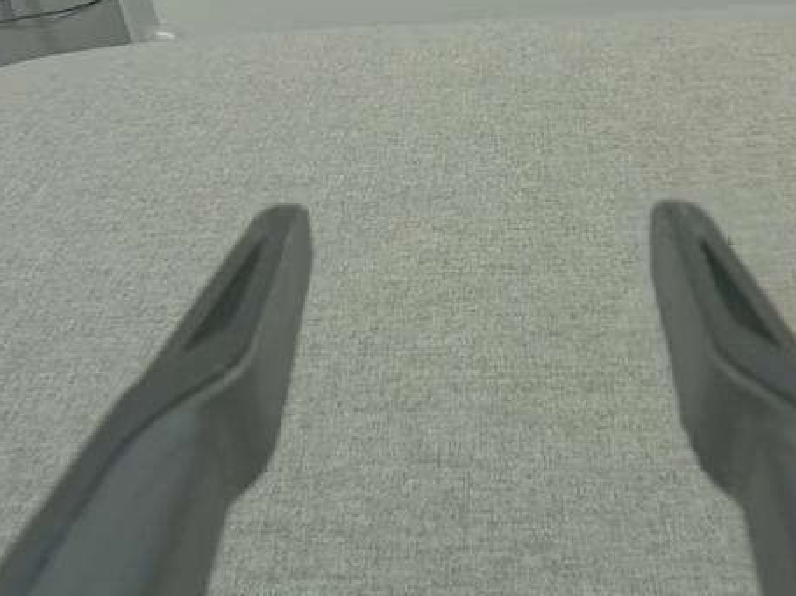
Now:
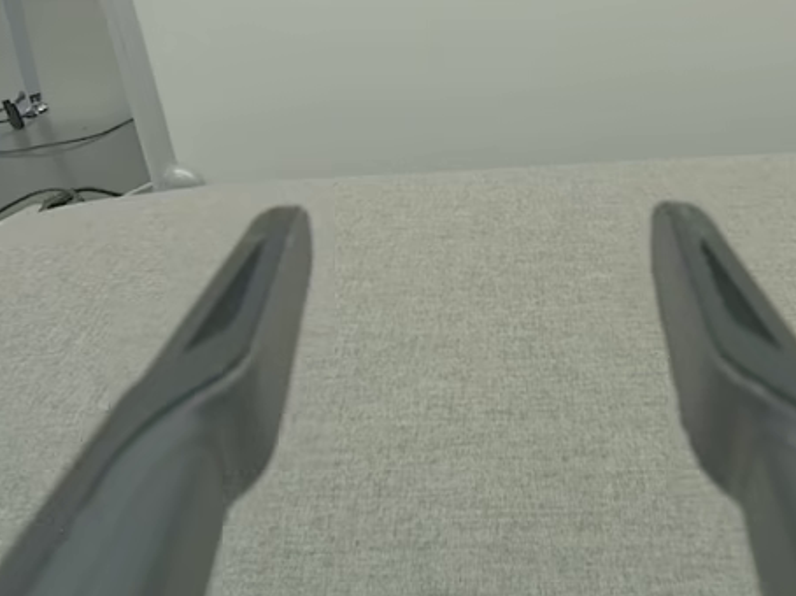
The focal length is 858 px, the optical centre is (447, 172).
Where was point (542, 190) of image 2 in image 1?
[549, 37]
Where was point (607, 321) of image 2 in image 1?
[620, 171]
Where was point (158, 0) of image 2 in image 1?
out of view
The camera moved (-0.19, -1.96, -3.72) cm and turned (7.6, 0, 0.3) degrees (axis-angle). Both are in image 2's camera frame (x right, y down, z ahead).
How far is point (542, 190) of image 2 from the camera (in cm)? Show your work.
Same point in image 1: (549, 37)
Lens distortion: small
Without the rotation = (549, 37) rotated by (-7.6, 0, -0.3) degrees = (547, 151)
Disparity in y = 151 - 190 = -39 px
Pixels from centre = 151 - 172 = -21 px
Depth = (focal length * move down - pixels from centre * move ahead) / disparity = (858 * (-1.96) - (-21) * (-3.72)) / (-39) = (-1681.68 - 78.12) / (-39) = -1759.8 / (-39) = 45.1 cm
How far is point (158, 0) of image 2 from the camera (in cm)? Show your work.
Same point in image 1: out of view, so can't triangulate
Depth ≈ 71.0 cm
